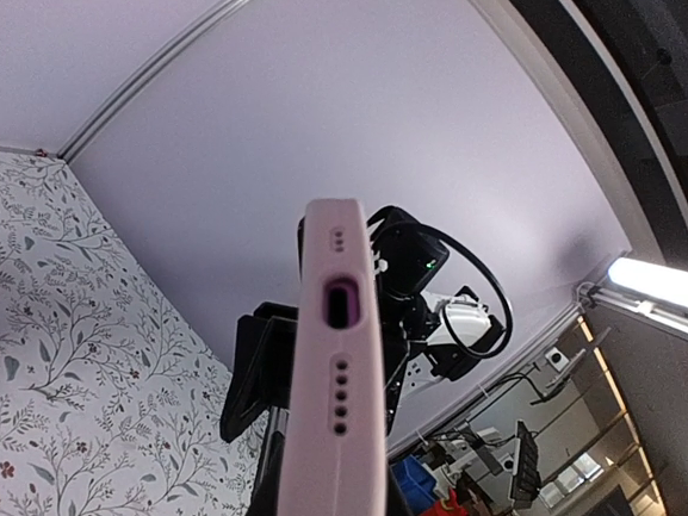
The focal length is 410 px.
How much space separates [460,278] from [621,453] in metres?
5.252

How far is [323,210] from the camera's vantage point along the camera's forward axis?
0.290 feet

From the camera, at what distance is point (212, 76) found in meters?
0.762

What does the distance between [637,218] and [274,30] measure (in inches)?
107.18

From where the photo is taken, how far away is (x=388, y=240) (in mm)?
309

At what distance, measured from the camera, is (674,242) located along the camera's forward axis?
2207 millimetres

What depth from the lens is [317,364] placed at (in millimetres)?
66

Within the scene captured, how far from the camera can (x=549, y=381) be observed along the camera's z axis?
84.0 centimetres

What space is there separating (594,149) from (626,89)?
685mm

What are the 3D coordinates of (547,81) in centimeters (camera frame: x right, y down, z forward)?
(129.7, -110.1, 218.4)

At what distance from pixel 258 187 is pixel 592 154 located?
2.381m

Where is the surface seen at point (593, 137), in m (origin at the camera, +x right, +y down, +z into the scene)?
(1.643, -0.777, 2.253)

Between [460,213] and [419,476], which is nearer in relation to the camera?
[460,213]

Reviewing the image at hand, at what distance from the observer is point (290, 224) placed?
0.814 metres

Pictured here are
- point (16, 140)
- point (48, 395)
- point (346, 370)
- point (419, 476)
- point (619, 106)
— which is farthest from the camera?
point (619, 106)

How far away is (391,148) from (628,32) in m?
2.085

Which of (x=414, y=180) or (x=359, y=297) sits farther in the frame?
(x=414, y=180)

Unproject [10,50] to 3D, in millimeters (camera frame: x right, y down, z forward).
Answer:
(-474, -296, 388)

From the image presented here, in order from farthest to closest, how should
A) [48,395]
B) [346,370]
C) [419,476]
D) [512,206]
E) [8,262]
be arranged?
1. [419,476]
2. [512,206]
3. [8,262]
4. [48,395]
5. [346,370]

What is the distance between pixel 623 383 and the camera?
376.9 cm

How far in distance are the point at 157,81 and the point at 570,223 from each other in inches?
38.86

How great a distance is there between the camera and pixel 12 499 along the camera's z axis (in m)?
0.222
